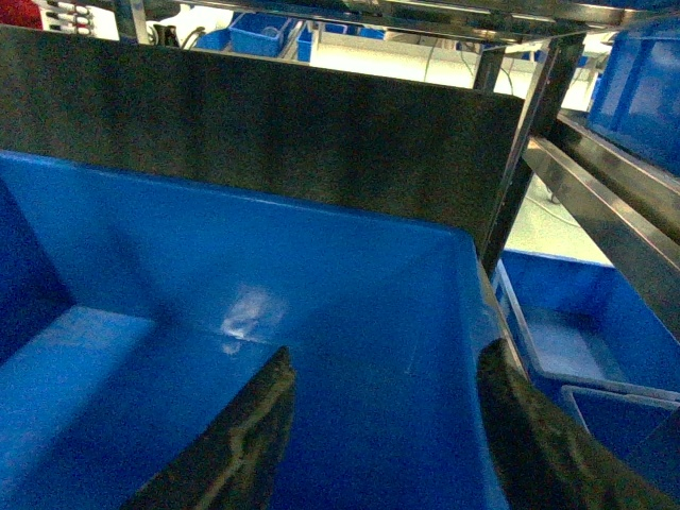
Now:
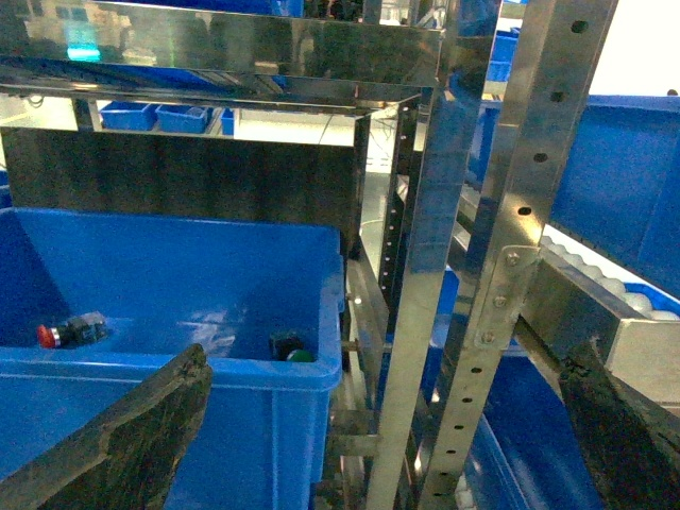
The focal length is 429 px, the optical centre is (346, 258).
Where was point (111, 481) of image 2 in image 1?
on the gripper
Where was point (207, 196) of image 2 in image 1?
[266, 158]
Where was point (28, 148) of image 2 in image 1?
[3, 56]
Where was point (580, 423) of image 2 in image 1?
on the gripper
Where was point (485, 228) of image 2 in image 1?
out of view
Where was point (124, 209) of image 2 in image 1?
[143, 167]
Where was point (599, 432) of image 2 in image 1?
on the gripper
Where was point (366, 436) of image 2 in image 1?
out of view
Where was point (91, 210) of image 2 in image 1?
[97, 164]
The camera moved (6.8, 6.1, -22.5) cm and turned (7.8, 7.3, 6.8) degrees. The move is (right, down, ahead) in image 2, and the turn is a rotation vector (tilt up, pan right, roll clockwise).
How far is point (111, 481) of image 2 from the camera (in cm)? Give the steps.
In image 1: it moves with the camera, so can't triangulate
Estimated depth ≈ 6.5 cm
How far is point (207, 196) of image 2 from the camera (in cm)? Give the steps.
In image 1: (266, 158)
Lens distortion: small
Corrected for the turn = (266, 158) rotated by (-7.8, -7.3, -6.8) degrees = (202, 229)
Disparity in y = 229 - 196 = 33 px
Pixels from centre = 229 - 258 = -29 px
Depth = (focal length · move down - pixels from centre · move ahead) / disparity = (429 · 6.1 - (-29) · (-22.5)) / 33 = (2616.9 - 652.5) / 33 = 1964.4 / 33 = 59.5 cm
